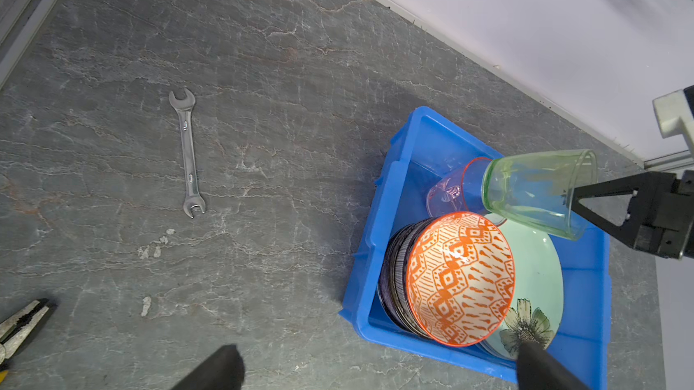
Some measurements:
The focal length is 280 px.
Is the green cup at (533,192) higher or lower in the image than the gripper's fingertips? higher
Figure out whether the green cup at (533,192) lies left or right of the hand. right
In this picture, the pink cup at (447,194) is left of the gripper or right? right
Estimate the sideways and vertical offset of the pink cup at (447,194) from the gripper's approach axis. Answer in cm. right 9.8; down 5.9
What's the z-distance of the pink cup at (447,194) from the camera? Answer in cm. 35.2
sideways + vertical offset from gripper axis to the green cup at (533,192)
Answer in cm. right 16.2; down 2.6
